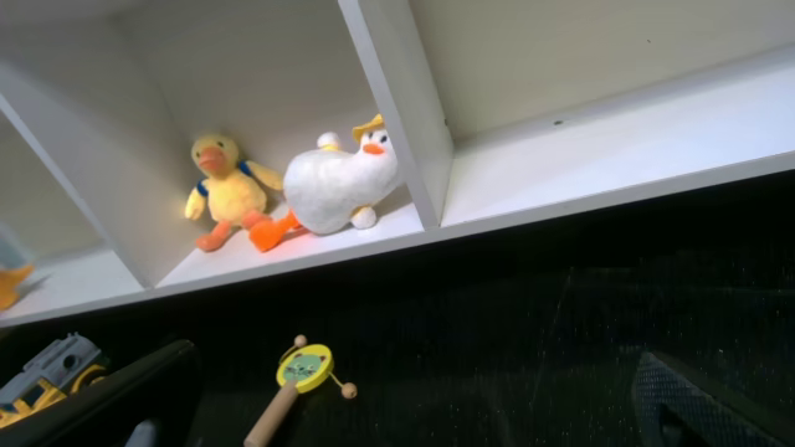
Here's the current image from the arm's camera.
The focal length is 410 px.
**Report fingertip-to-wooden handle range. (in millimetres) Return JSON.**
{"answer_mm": 256}

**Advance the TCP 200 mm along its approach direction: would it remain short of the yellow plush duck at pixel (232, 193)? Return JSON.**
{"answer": true}

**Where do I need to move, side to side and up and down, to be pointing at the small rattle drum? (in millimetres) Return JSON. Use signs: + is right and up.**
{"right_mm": -82, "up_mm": -202}

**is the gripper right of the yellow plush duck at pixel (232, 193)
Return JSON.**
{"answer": true}

